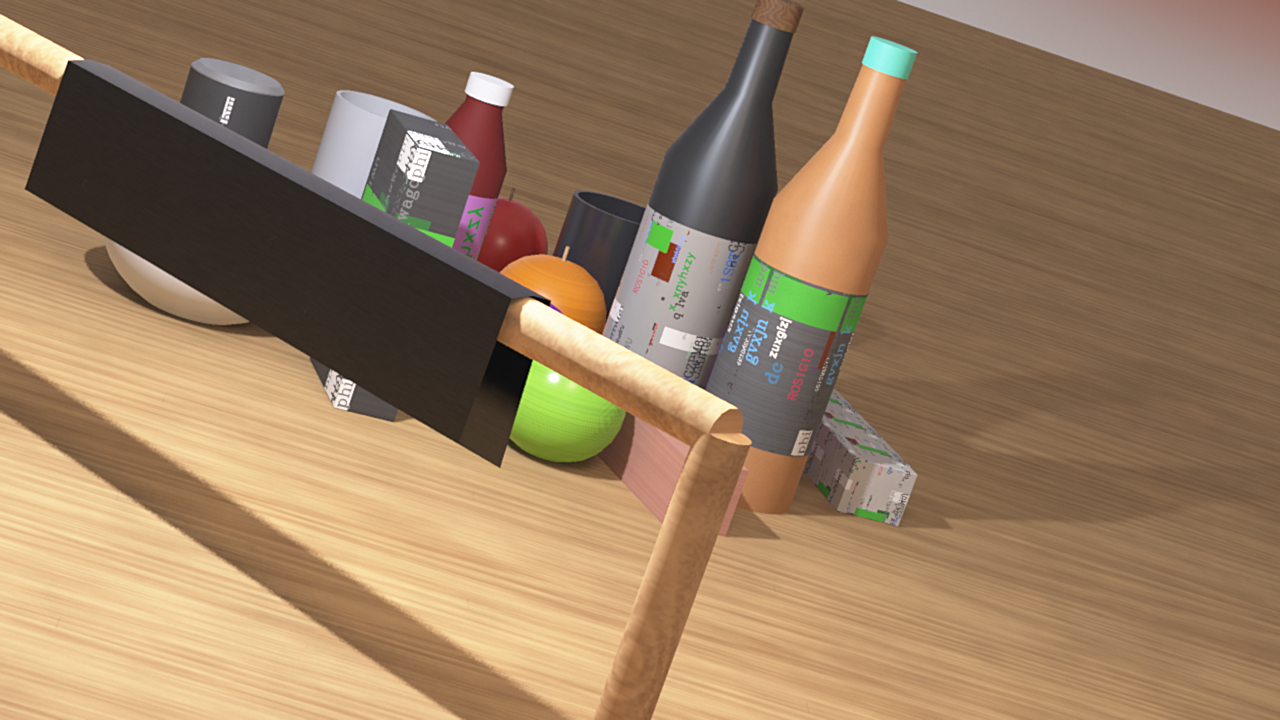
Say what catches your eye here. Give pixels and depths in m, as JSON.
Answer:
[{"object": "bottle", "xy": [707, 213], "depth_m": 1.717}]

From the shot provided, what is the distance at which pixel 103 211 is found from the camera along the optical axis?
135.1 centimetres

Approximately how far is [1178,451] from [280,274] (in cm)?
125.3

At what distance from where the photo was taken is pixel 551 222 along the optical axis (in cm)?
239.3

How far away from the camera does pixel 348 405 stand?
162.5cm

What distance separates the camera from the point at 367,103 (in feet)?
6.585

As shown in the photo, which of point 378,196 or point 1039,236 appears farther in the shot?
point 1039,236

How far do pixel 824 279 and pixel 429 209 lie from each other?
0.828 feet

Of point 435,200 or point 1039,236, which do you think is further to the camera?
point 1039,236

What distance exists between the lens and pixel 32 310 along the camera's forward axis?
1608 mm

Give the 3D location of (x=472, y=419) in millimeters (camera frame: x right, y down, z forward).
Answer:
(-77, 27, 1249)

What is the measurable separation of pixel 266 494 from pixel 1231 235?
2834 millimetres

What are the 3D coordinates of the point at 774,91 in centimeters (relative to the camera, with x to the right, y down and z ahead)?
(8.5, -17.0, 173.1)

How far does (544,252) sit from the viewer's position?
2.020 m

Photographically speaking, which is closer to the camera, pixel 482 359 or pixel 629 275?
pixel 482 359

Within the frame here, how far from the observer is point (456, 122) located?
1.807 meters

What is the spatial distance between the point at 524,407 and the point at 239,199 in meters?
0.375

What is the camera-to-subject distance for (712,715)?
52.64 inches
